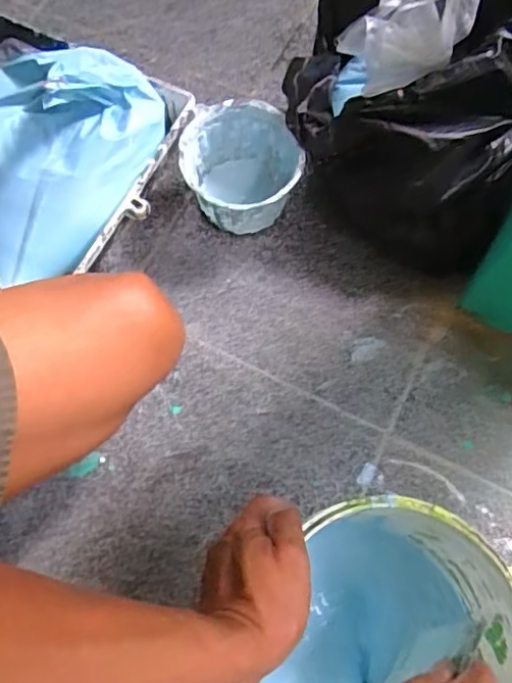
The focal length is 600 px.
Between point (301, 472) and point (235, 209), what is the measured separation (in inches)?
10.45

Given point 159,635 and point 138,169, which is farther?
point 138,169

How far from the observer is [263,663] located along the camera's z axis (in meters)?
0.319

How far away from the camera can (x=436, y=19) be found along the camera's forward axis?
1.726 ft

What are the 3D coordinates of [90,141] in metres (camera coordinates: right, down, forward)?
(-0.163, -0.196, 0.596)

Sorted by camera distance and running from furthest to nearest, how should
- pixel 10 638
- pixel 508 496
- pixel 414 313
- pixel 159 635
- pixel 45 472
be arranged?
pixel 414 313
pixel 508 496
pixel 45 472
pixel 159 635
pixel 10 638

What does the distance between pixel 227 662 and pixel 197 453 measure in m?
0.282

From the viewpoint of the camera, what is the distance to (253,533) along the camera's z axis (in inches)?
14.49

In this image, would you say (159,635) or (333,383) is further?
(333,383)

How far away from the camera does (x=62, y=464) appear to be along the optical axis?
1.413 ft

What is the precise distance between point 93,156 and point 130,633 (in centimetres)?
46.3

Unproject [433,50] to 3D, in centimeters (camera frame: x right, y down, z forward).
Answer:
(16.2, -26.4, 55.3)

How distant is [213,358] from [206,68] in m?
0.384

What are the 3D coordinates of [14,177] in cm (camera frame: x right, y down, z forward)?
(-23.2, -15.8, 58.4)

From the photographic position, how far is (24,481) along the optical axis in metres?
0.417

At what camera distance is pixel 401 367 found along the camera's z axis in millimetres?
621

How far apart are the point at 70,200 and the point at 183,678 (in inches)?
17.71

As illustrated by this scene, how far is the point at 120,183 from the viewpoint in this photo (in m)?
0.598

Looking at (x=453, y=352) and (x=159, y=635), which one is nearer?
(x=159, y=635)

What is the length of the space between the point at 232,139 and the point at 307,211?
0.114 m

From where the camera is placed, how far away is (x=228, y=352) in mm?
617

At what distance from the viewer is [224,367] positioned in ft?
2.005

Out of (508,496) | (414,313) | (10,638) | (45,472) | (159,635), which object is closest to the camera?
(10,638)
